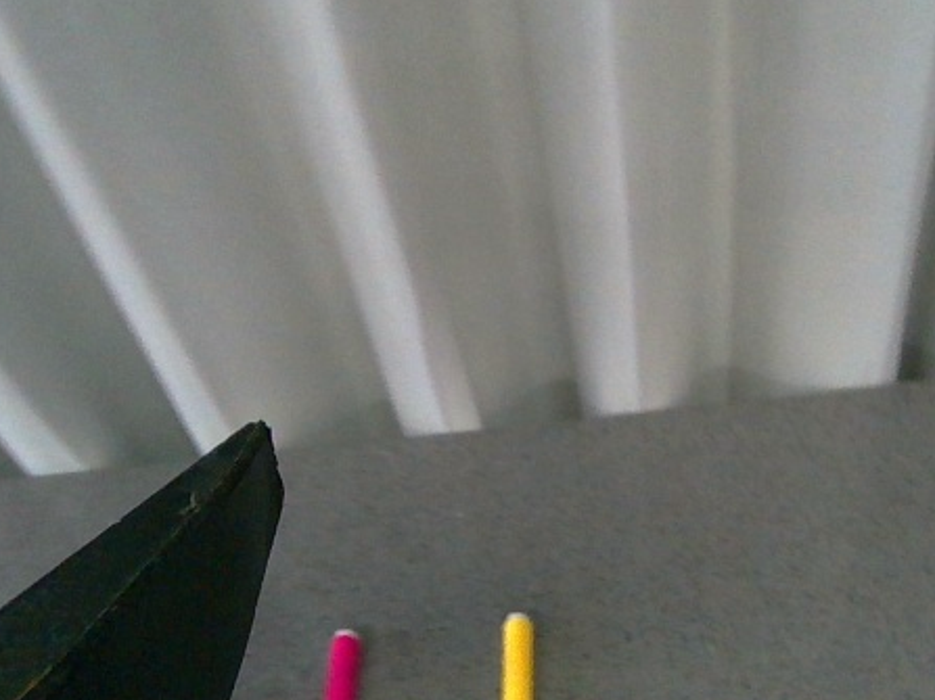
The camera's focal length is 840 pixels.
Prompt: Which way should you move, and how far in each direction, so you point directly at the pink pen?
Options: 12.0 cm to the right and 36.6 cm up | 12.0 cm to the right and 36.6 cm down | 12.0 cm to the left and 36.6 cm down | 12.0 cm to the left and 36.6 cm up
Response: 12.0 cm to the left and 36.6 cm down

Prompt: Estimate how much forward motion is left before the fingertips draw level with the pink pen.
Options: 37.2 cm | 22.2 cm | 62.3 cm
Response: 22.2 cm

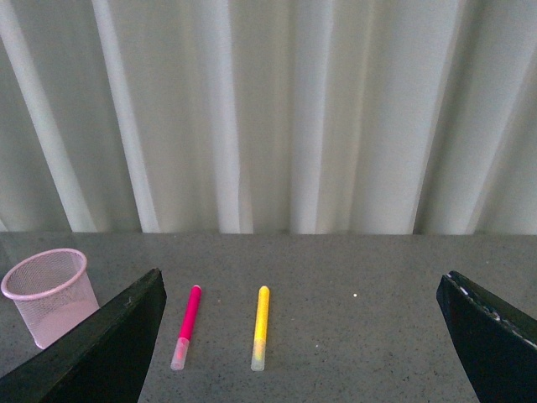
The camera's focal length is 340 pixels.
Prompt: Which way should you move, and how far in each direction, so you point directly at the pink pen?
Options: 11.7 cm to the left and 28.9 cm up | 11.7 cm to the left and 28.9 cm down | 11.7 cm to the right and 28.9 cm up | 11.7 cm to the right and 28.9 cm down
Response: 11.7 cm to the left and 28.9 cm down

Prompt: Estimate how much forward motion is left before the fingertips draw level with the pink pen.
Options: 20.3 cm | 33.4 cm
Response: 20.3 cm

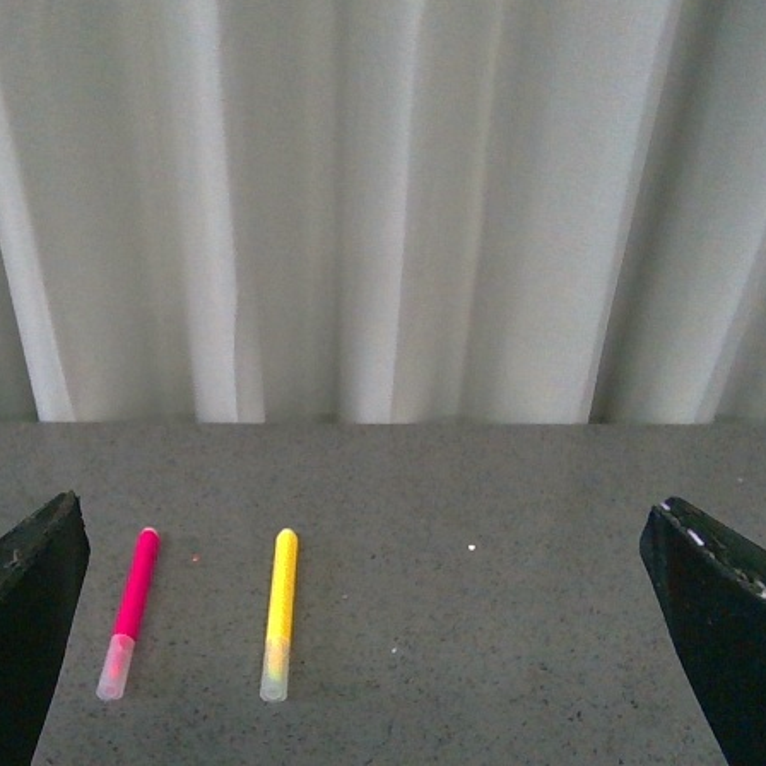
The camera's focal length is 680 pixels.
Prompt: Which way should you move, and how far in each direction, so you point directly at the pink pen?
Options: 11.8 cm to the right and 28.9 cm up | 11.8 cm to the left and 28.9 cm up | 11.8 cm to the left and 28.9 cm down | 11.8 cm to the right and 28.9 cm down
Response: 11.8 cm to the left and 28.9 cm down

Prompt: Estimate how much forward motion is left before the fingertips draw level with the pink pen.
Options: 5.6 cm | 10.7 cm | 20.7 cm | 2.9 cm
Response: 20.7 cm

